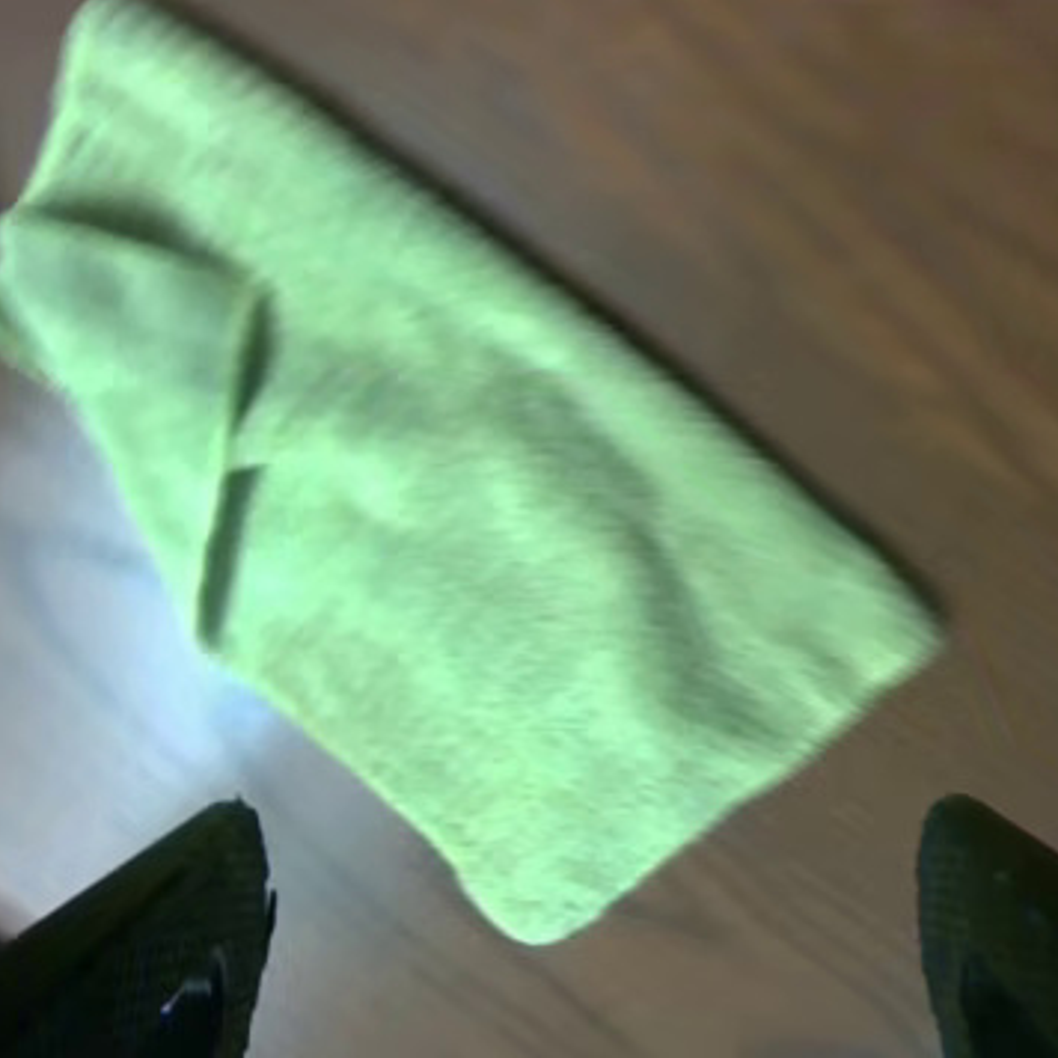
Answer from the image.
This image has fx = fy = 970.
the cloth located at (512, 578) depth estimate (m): 0.32
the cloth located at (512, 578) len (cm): 31
